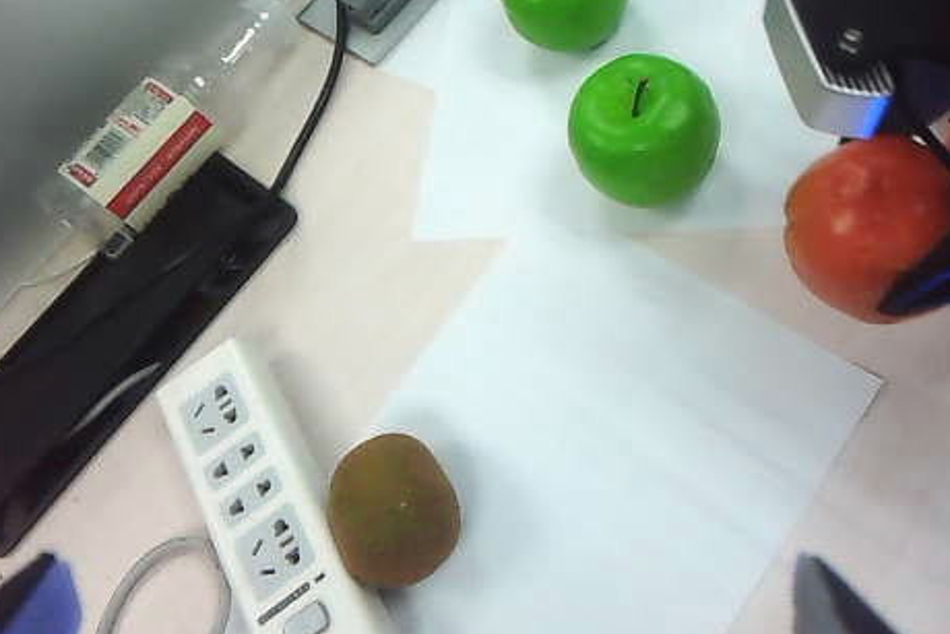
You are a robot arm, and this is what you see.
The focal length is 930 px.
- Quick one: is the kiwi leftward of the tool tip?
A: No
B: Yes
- B
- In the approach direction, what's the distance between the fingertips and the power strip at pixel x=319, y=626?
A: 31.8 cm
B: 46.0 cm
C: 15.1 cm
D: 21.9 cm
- D
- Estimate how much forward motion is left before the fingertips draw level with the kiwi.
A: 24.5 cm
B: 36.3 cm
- A
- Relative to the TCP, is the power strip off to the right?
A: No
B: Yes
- A
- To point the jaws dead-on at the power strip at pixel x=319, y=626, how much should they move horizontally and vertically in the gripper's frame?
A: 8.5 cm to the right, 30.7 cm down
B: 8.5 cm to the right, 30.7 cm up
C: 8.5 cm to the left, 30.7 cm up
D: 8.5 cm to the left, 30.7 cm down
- D
